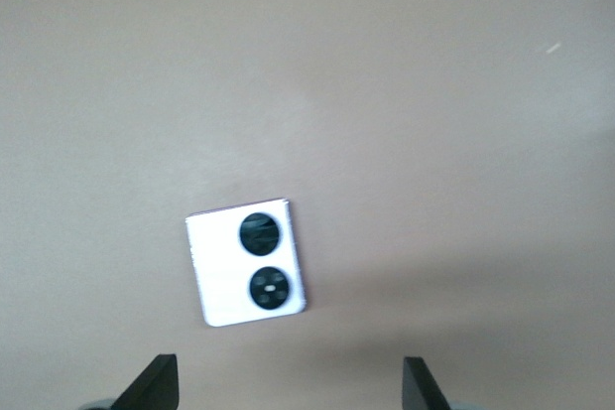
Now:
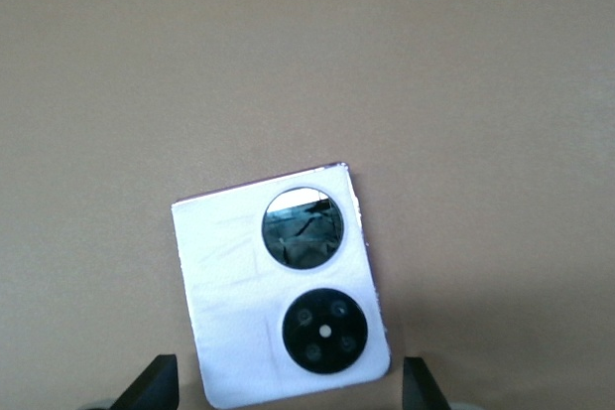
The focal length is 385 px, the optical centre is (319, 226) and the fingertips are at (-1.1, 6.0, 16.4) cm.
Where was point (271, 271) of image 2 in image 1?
[243, 256]
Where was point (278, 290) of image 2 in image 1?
[246, 266]
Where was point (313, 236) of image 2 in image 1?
[265, 239]
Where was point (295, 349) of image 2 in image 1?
[255, 296]
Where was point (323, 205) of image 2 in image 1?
[271, 222]
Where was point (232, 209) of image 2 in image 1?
[222, 222]
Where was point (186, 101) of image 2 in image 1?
[188, 151]
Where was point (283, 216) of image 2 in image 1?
[250, 227]
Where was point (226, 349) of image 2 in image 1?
[218, 296]
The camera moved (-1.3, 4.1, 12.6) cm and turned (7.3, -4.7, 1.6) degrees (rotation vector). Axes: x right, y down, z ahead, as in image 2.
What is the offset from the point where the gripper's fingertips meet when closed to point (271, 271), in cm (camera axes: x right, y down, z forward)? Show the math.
In image 1: (243, 256)
Lens distortion: small
Corrected for the turn = (243, 256) rotated by (-7.3, 4.7, -1.6) degrees = (276, 307)
Disparity in y = 307 − 271 = 36 px
Pixels from centre = 307 − 226 = 81 px
Depth = (focal length × move down − pixels from centre × move ahead) ÷ disparity = (385 × 4.1 − 81 × 12.6) ÷ 36 = (1578.5 − 1020.6) ÷ 36 = 557.9 ÷ 36 = 15.5 cm
Right of the camera = (x − centre x) × depth ÷ focal length = (271 − 319) × 15.5 ÷ 385 = -1.9 cm
Down from the camera = (y − centre y) × depth ÷ focal length = (271 − 226) × 15.5 ÷ 385 = 1.8 cm
From the fingertips = (right, down, depth) − fingertips = (-1.9, 1.8, 15.5) − (-1.1, 6.0, 16.4) = (-0.8, -4.2, -0.9) cm
Between the fingers? no
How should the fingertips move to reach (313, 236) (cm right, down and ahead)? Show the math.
In image 1: (265, 239)
Lens distortion: small
Corrected for the turn = (265, 239) rotated by (-7.3, 4.7, -1.6) degrees = (298, 289)
Disparity in y = 289 − 236 = 53 px
Pixels from centre = 289 − 226 = 63 px
Depth = (focal length × move down − pixels from centre × move ahead) ÷ disparity = (385 × 4.1 − 63 × 12.6) ÷ 53 = (1578.5 − 793.8) ÷ 53 = 784.7 ÷ 53 = 14.8 cm
Right of the camera = (x − centre x) × depth ÷ focal length = (313 − 319) × 14.8 ÷ 385 = -0.2 cm
Down from the camera = (y − centre y) × depth ÷ focal length = (236 − 226) × 14.8 ÷ 385 = 0.4 cm
From the fingertips = (right, down, depth) − fingertips = (-0.2, 0.4, 14.8) − (-1.1, 6.0, 16.4) = (0.9, -5.6, -1.6) cm
Between the fingers? no
